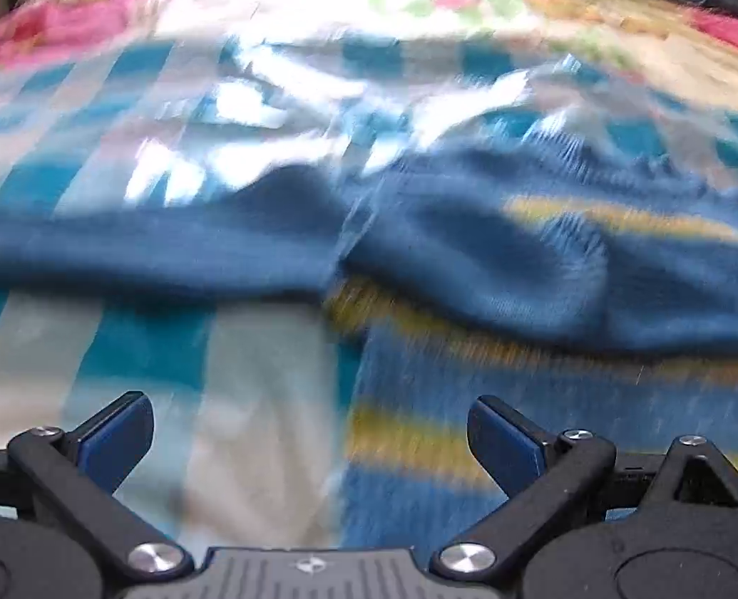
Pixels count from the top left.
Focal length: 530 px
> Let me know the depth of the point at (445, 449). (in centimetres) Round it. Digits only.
19
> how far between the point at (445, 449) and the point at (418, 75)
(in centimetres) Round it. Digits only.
36
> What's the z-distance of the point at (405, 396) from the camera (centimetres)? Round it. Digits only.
20
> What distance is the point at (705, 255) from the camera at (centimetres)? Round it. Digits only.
27
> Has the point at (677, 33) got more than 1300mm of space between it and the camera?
No.
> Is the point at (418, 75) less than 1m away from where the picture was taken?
Yes.
